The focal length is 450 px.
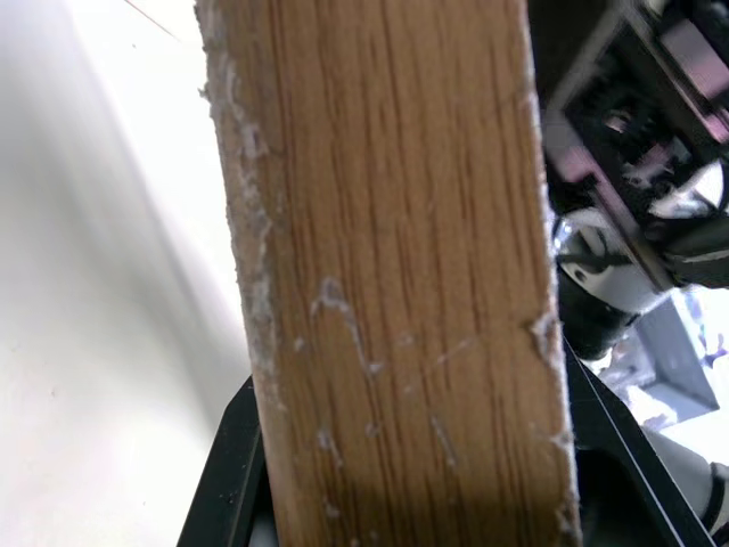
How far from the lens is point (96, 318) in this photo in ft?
0.616

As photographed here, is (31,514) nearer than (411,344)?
No

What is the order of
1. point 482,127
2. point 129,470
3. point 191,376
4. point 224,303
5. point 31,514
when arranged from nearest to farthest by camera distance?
point 482,127
point 31,514
point 129,470
point 191,376
point 224,303

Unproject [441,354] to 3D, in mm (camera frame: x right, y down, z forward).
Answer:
(10, 10, 56)

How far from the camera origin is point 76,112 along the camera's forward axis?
0.759ft

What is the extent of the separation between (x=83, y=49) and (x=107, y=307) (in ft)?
0.548

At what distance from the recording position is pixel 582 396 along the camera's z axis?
0.070 metres

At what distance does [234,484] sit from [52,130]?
0.717 ft

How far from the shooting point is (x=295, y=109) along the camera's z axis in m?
0.057

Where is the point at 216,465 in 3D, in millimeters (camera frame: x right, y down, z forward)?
(-22, 28, 65)

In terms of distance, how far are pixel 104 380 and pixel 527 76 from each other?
187 mm

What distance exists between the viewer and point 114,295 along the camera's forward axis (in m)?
0.203

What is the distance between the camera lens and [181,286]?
0.253m

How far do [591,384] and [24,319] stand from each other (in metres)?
0.179

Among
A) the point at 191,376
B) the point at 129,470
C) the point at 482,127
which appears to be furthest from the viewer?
the point at 191,376

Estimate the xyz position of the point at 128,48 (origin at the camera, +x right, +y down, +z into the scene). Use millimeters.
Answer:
(-163, -157, 306)

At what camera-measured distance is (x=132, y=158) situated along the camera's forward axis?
260 mm

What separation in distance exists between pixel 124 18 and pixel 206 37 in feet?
1.111

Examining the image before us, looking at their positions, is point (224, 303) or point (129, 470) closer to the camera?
point (129, 470)

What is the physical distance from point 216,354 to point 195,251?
0.224 ft

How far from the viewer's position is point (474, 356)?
0.182 ft

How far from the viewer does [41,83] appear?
0.709ft

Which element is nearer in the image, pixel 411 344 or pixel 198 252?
pixel 411 344
